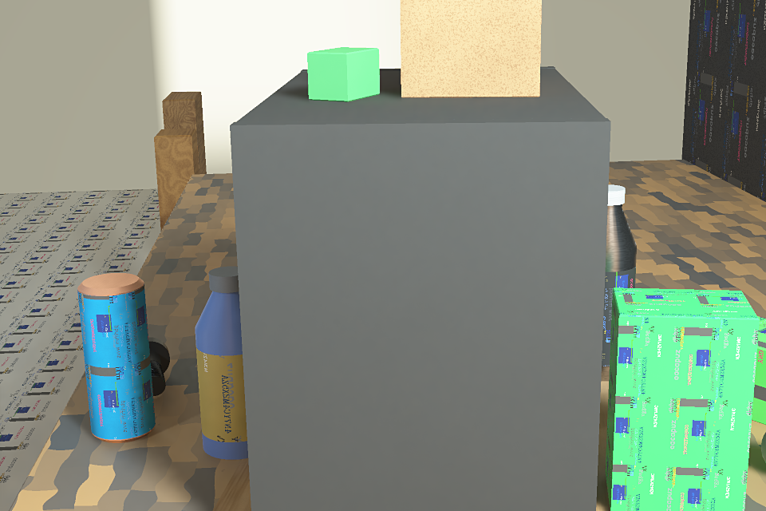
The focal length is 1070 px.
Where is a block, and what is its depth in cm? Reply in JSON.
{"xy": [343, 73], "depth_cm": 73.1}
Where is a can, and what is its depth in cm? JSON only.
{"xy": [116, 357], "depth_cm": 86.6}
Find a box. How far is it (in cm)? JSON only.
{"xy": [680, 399], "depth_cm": 73.0}
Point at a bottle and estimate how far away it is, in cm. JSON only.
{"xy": [222, 369], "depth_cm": 83.5}
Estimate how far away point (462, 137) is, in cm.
63.1
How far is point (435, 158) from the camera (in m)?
0.64
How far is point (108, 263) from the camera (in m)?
4.05
